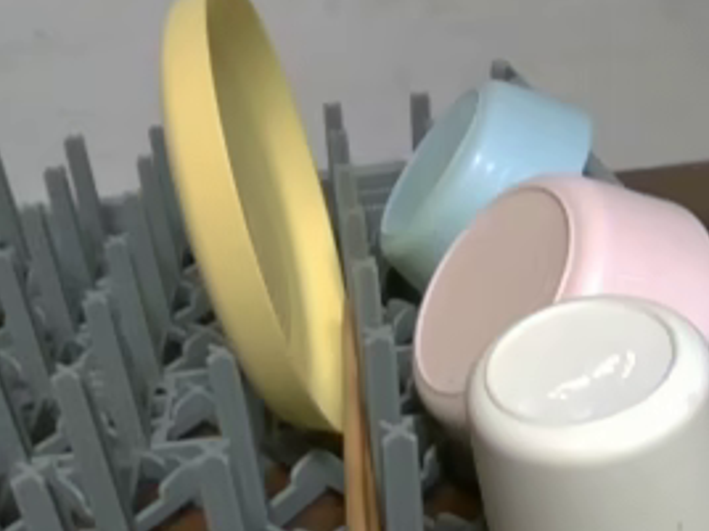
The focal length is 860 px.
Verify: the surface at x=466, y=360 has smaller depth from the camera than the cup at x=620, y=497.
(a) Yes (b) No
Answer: (b) No
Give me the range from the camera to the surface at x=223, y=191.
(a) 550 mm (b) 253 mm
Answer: (b) 253 mm
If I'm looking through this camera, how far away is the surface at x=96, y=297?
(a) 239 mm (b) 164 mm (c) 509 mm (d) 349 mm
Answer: (d) 349 mm
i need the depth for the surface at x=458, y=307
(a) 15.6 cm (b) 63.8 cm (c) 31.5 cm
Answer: (c) 31.5 cm
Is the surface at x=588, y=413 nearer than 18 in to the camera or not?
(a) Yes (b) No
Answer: (a) Yes
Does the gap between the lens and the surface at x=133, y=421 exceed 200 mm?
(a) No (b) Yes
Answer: (b) Yes
